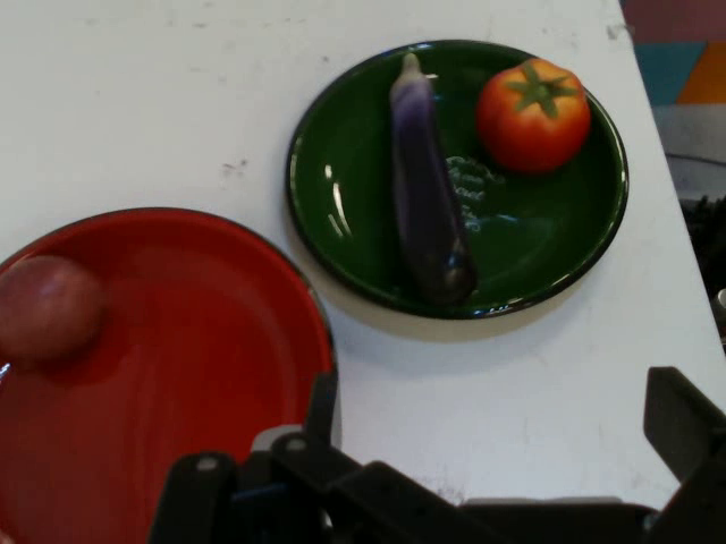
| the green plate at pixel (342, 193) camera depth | 49cm |
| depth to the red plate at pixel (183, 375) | 43cm |
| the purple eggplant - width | 4cm |
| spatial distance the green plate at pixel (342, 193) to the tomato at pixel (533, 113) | 14cm |
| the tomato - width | 7cm |
